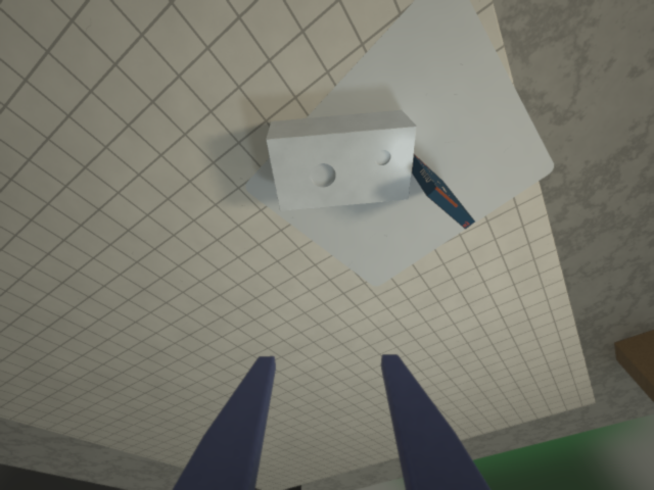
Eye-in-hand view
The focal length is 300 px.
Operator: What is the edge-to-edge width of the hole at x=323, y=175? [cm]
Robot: 2.7
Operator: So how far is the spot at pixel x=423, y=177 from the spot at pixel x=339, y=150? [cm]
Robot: 9.1
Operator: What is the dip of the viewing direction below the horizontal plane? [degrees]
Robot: 52
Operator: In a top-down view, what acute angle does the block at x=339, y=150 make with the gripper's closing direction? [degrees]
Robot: 3
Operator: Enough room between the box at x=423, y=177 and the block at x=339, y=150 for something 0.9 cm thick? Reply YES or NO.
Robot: NO
